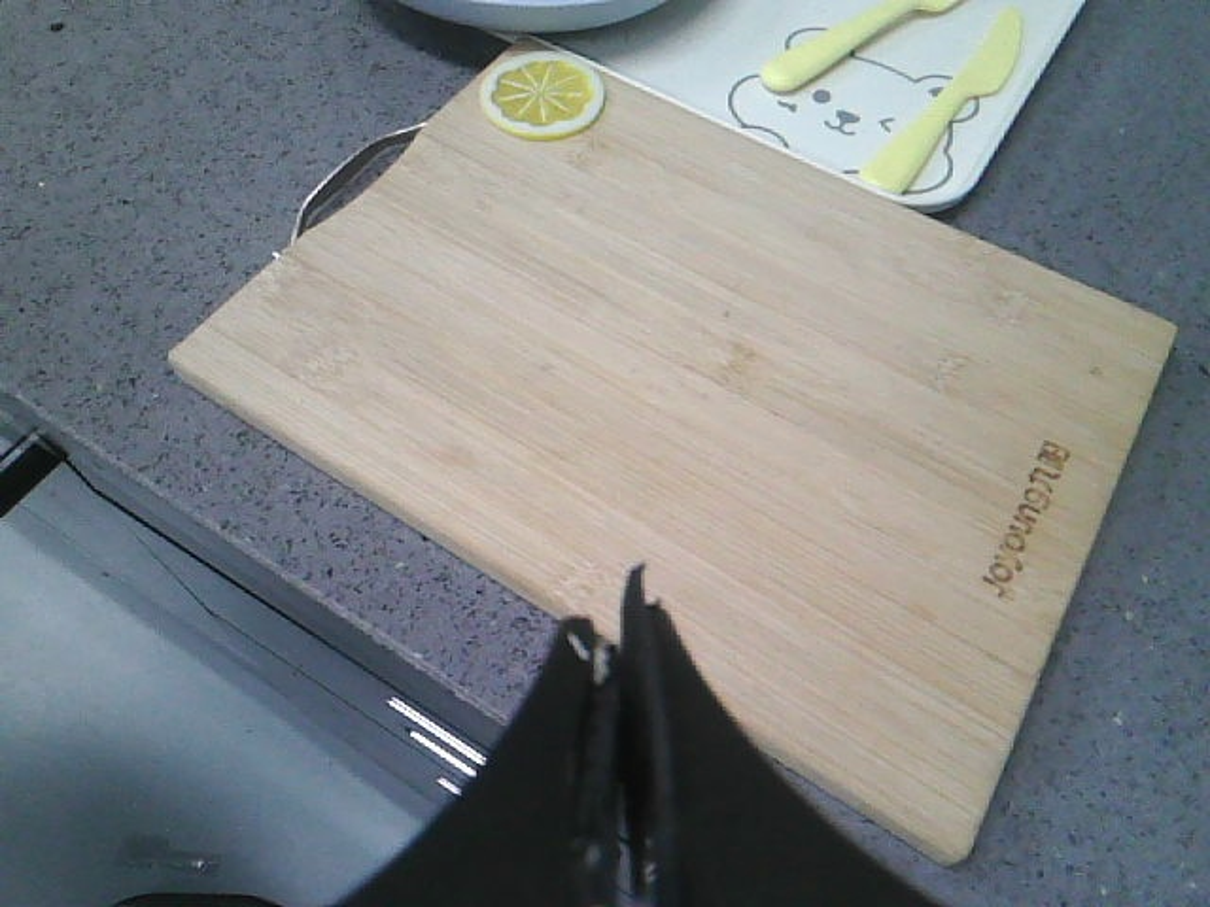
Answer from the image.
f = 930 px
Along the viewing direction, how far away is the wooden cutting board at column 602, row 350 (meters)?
The wooden cutting board at column 602, row 350 has a depth from the camera of 0.37 m.
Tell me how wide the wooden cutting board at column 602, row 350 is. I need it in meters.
The width across the wooden cutting board at column 602, row 350 works out to 0.32 m.
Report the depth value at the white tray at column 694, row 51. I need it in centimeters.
The white tray at column 694, row 51 lies at roughly 49 cm from the camera.
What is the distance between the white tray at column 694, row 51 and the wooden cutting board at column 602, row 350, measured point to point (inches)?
The vector from the white tray at column 694, row 51 to the wooden cutting board at column 602, row 350 has a length of 8 in.
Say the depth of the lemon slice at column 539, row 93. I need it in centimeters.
The estimated depth of the lemon slice at column 539, row 93 from the camera is 44 cm.
